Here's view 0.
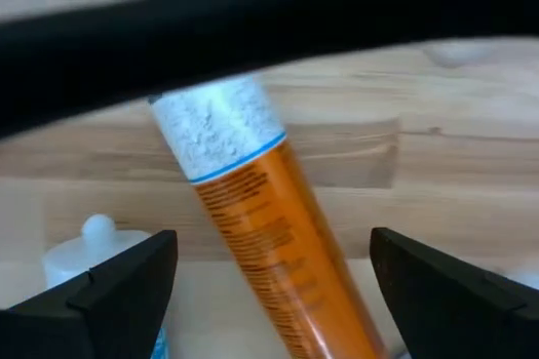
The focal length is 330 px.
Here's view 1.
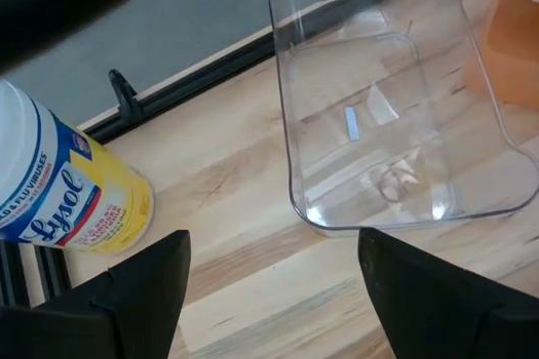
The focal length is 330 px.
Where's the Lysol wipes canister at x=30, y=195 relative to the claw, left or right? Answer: left
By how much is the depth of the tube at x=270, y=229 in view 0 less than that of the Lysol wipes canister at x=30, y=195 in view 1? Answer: 7.9 centimeters
